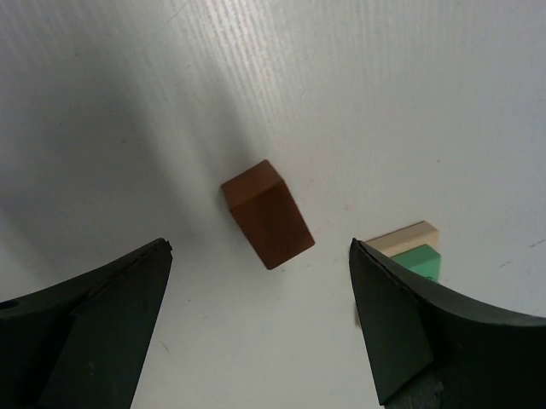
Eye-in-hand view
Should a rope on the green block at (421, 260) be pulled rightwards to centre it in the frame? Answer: no
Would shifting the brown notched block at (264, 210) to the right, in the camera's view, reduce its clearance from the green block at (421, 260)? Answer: yes
